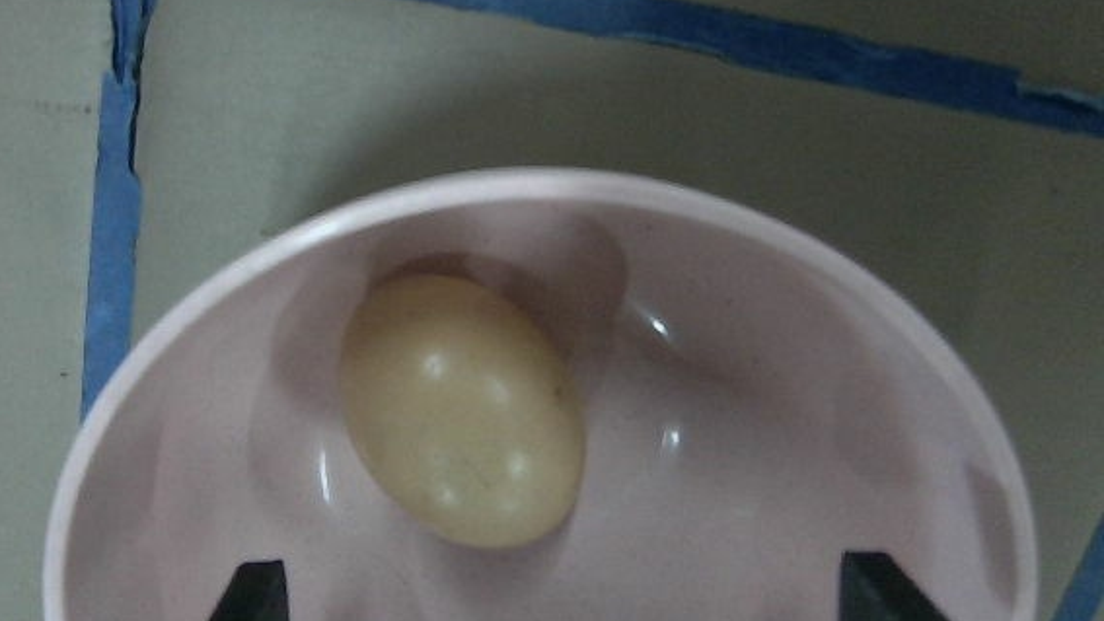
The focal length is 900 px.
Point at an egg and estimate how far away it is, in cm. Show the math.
Location: (466, 425)
Opposite edges: (359, 307), (565, 513)
Size in the image = √((565 − 359)² + (513 − 307)²) = 291 px
Physical size ≈ 5.6 cm
Depth = focal length × physical size ÷ size in the image = 900 × 5.6 ÷ 291 = 17.3 cm
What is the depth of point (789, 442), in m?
0.179
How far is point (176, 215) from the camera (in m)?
0.189
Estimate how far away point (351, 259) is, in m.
0.172
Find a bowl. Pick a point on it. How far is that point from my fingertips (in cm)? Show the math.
Where the fingertips would meet: at (555, 581), depth ≈ 16.0 cm
Bowl: at (781, 419), depth ≈ 17.9 cm
Ahead = object depth − fingertip depth = 17.9 − 16.0 = 1.9 cm
Right of the fingertips ≈ 4.6 cm
Down from the fingertips ≈ -2.5 cm
Straight-line distance = √(ahead² + right² + down²) = √(1.9² + 4.6² + (-2.5)²) = 5.6 cm
